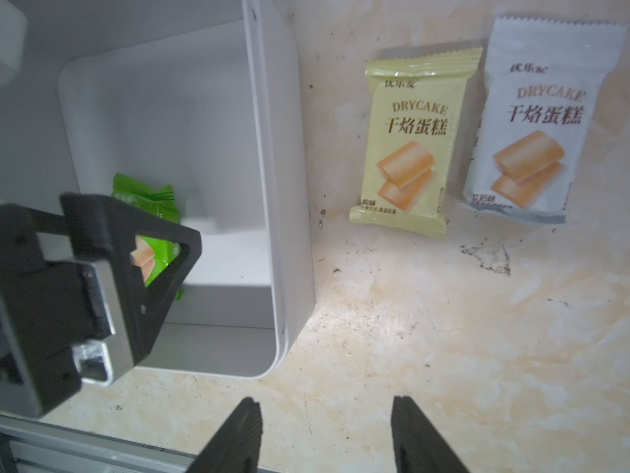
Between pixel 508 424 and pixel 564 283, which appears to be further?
pixel 508 424

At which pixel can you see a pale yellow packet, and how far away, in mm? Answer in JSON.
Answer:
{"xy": [409, 147], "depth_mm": 137}

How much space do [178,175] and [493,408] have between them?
0.254 metres

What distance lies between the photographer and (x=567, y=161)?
11.8 centimetres

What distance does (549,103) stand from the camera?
0.119 metres

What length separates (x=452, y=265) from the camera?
154 mm

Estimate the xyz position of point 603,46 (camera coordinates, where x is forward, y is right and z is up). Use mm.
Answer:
(114, 128, 78)

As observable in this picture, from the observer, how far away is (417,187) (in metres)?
0.138

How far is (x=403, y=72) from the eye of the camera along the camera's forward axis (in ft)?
0.432

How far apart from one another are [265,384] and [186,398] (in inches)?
3.17

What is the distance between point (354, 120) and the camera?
6.13 inches

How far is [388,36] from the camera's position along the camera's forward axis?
14.4 centimetres

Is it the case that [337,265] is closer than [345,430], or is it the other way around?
[337,265]

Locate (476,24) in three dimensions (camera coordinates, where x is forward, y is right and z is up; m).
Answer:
(0.132, 0.081, 0.098)

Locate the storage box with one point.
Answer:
[282, 204]

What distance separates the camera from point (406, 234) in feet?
0.520

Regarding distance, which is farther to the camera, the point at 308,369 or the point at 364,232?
the point at 308,369

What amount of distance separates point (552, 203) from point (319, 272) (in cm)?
12.9

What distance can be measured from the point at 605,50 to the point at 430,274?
12.3 centimetres

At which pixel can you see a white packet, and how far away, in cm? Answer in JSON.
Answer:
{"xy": [536, 123], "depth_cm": 12.0}
